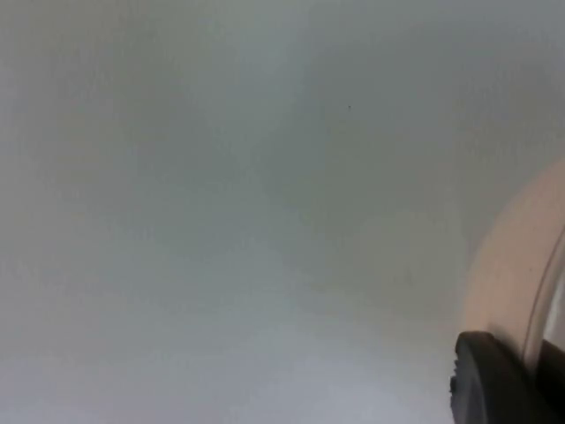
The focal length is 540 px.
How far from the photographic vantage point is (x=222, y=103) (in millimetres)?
212

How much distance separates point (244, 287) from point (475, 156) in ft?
0.36

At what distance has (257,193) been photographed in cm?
21.6

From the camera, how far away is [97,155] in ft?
0.68

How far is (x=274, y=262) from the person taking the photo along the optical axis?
0.715 feet

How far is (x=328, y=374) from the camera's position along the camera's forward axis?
22.3 centimetres

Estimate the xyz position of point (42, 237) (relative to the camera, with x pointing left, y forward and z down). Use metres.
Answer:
(0.091, 0.205, 0.006)

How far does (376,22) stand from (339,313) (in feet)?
0.39

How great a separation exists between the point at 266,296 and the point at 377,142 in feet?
0.25

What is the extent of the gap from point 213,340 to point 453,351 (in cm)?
10.1

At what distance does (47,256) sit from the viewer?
8.10 inches

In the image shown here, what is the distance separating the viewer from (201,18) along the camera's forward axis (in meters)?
0.21

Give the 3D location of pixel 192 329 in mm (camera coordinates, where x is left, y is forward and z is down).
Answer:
(37, 215, 42)

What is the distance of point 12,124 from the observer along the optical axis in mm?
201

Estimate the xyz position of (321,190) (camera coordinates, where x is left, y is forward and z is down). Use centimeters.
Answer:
(-1.5, 21.9, -1.3)

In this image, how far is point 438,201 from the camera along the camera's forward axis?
0.23 meters

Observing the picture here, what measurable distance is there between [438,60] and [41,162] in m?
0.16
